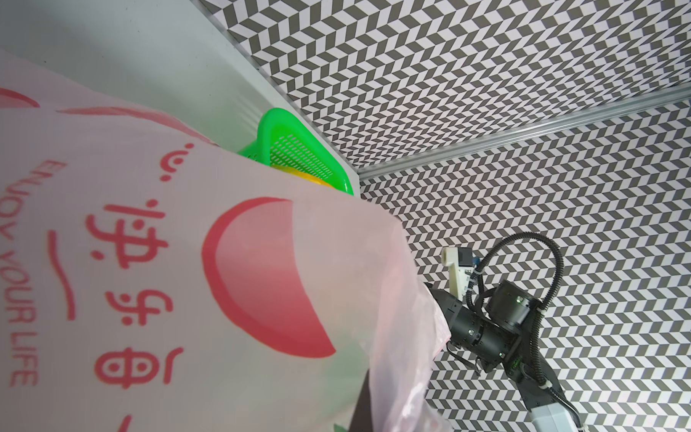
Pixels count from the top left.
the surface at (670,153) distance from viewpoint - 58.6 cm
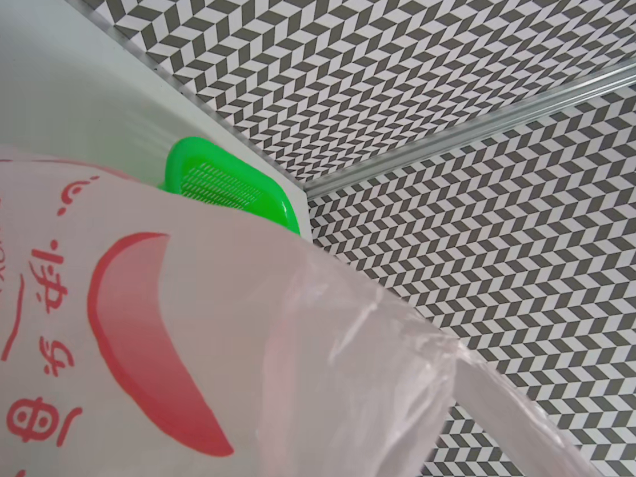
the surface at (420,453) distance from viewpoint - 8.1 cm
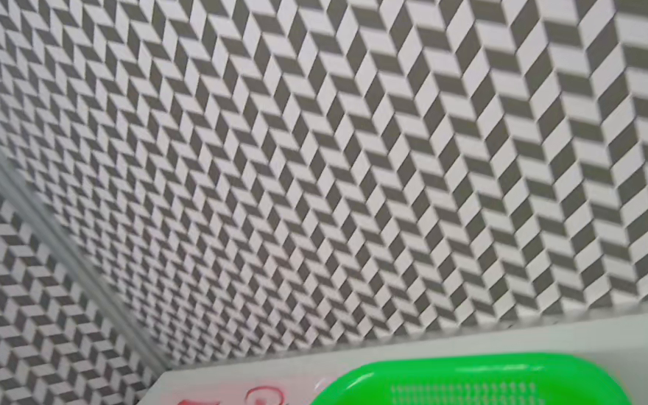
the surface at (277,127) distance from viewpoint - 57.8 cm
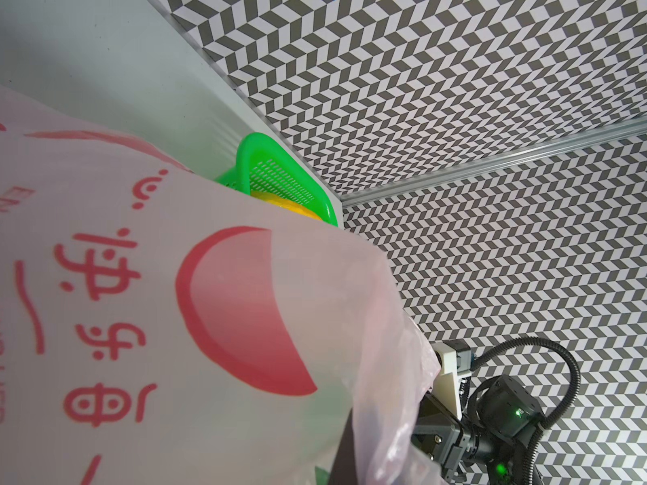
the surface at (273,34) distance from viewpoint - 45.5 cm
